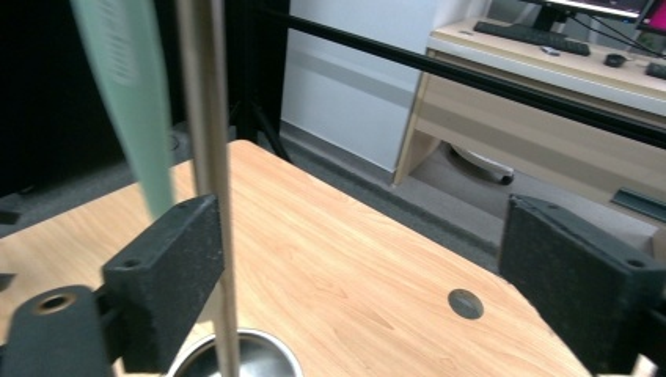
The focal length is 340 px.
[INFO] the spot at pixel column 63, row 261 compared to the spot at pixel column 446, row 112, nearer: the spot at pixel column 63, row 261
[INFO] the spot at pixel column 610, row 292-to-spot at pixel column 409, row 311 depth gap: 39.3 cm
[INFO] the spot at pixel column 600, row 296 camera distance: 6.5 cm
